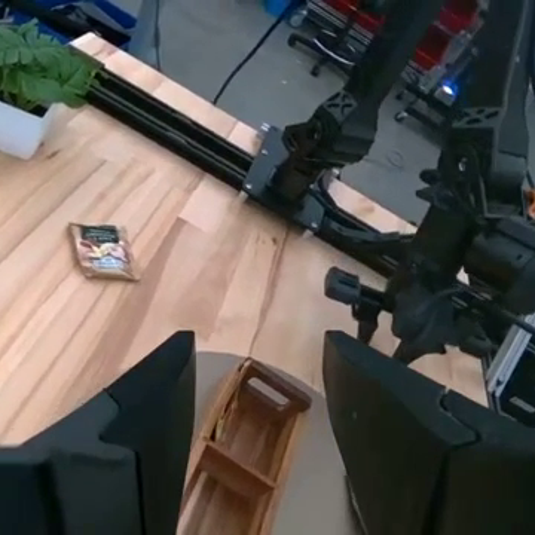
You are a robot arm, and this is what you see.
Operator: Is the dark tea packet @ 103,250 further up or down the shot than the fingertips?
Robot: up
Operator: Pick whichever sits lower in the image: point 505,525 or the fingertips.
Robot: point 505,525
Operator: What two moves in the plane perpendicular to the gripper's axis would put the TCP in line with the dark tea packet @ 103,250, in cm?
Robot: left: 13.1 / down: 9.5
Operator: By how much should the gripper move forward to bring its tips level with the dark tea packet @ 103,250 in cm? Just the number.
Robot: 38.4
